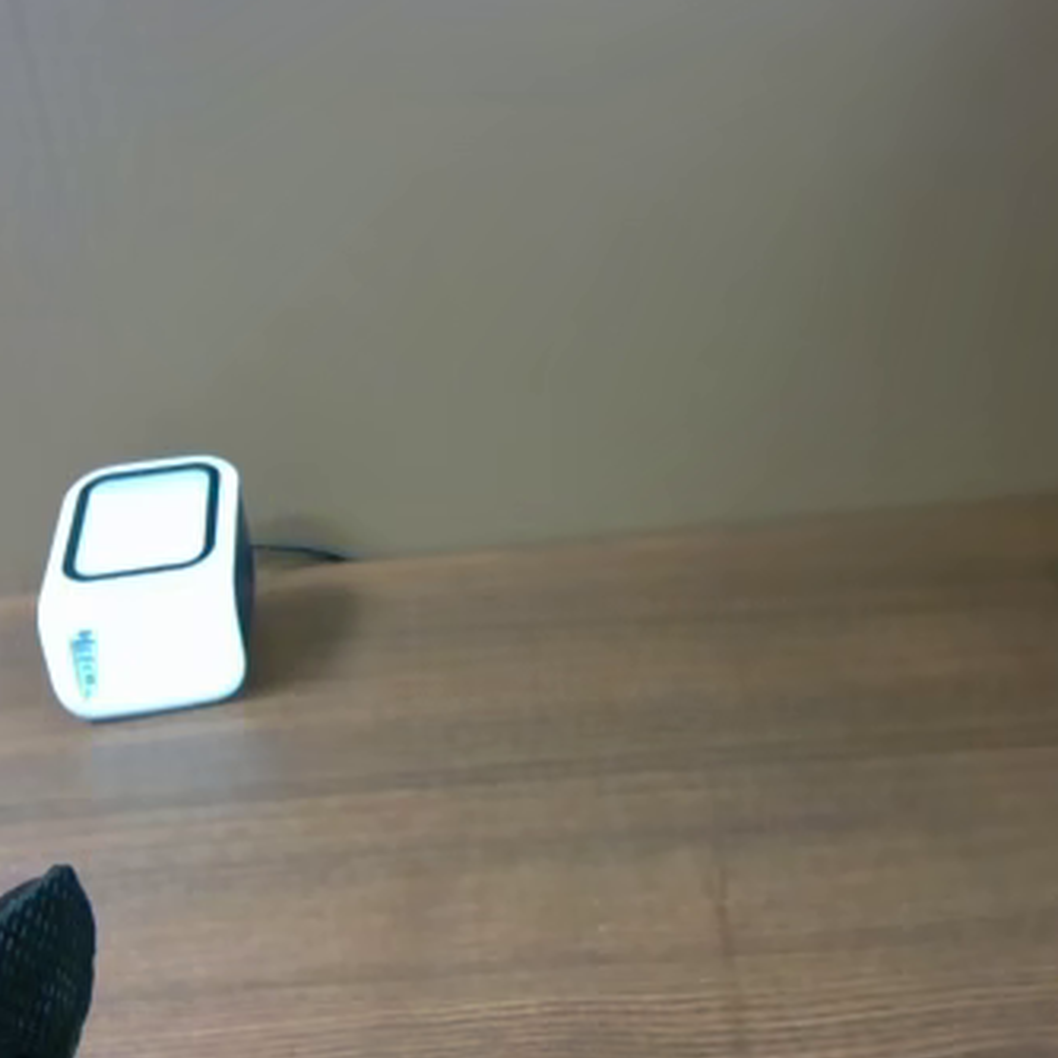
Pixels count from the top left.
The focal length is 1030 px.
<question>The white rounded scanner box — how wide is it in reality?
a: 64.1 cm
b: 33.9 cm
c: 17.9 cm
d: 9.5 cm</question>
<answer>d: 9.5 cm</answer>
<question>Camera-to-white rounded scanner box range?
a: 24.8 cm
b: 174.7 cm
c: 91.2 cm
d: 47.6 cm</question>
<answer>d: 47.6 cm</answer>
